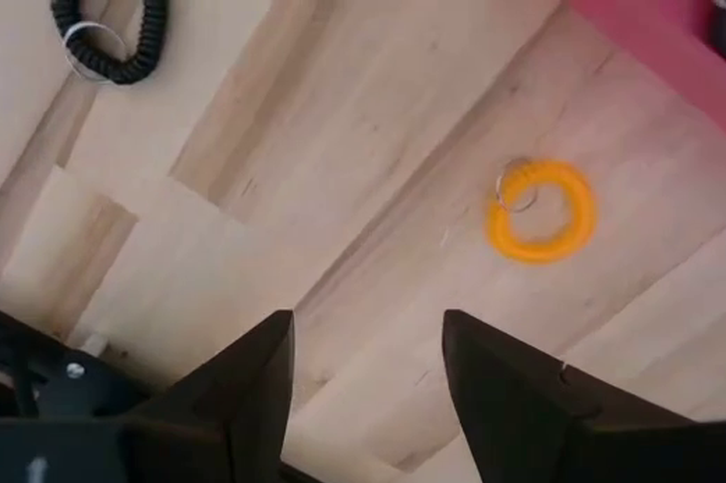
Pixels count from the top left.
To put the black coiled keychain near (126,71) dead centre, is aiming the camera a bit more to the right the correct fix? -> no
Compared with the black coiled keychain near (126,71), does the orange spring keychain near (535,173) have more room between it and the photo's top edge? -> yes
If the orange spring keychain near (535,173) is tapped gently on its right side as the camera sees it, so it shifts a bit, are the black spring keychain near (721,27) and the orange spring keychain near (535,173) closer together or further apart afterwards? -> further apart
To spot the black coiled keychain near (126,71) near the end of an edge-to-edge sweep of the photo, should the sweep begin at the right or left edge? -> right
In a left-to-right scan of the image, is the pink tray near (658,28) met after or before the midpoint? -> after
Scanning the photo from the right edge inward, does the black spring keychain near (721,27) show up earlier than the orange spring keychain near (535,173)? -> yes
